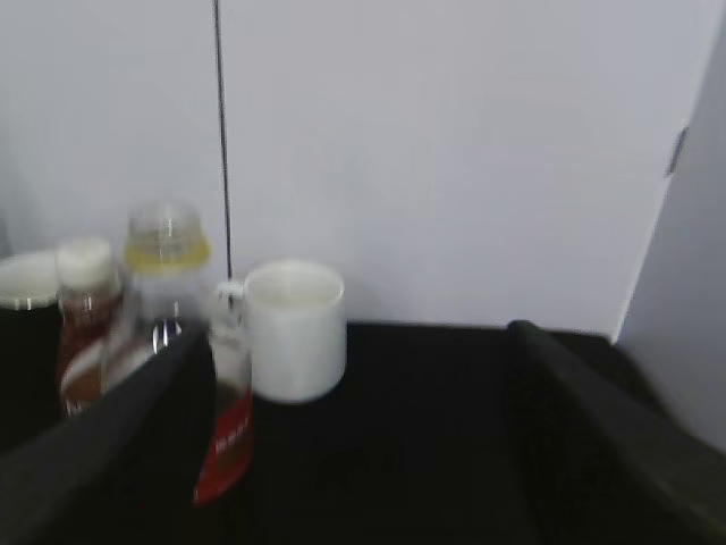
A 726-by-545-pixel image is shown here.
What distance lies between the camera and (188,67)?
0.530m

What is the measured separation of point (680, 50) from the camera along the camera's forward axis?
1.620ft

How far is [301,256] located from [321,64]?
0.681 feet

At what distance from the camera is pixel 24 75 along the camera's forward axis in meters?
0.547

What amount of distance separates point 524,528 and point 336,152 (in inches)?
14.40

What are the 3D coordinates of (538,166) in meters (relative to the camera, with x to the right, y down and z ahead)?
(0.170, -0.084, 0.550)

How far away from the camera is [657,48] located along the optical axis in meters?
0.494

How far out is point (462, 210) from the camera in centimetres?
57.8

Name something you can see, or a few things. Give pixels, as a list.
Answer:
- cola bottle [170, 261]

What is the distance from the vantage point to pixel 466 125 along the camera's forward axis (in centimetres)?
53.7

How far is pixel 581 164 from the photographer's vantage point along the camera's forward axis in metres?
0.546

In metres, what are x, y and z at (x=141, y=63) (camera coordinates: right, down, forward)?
(-0.213, -0.179, 0.532)

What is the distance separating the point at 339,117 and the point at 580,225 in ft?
0.883

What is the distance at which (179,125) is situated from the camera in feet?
1.832

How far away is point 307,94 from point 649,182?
344 millimetres
